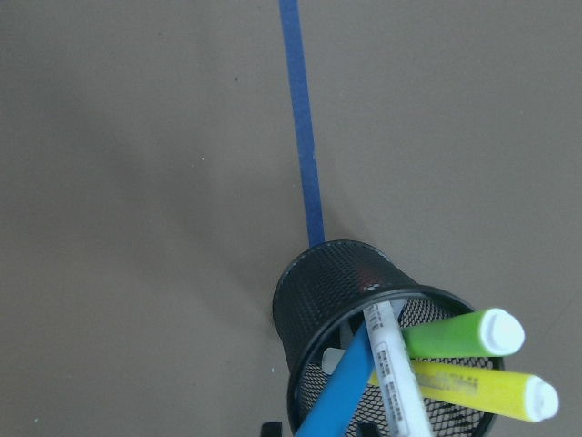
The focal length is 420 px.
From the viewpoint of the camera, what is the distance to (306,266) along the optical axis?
0.231 metres

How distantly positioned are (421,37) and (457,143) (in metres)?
0.064

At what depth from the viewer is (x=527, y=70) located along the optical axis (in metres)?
0.249

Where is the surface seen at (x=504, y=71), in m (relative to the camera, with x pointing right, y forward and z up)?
(0.125, 0.248, 0.087)

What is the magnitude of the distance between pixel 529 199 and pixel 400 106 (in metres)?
0.103

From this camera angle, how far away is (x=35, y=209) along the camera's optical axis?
0.228 m

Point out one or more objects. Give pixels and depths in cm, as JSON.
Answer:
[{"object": "blue pen", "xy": [342, 395], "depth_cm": 16.5}, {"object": "white pen", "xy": [393, 363], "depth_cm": 16.5}]

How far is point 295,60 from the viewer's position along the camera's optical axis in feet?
0.759

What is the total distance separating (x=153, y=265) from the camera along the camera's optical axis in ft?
0.792

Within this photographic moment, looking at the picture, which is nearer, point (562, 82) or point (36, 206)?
point (36, 206)

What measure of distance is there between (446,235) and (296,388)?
0.483ft

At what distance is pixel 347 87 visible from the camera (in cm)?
23.8

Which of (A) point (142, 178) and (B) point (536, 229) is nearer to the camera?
(A) point (142, 178)

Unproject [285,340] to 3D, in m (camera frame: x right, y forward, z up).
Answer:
(-0.002, 0.207, -0.059)

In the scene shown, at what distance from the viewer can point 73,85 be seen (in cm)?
21.9

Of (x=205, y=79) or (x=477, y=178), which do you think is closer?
(x=205, y=79)

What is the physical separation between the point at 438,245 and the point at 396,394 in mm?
129

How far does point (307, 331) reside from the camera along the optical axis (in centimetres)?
17.3
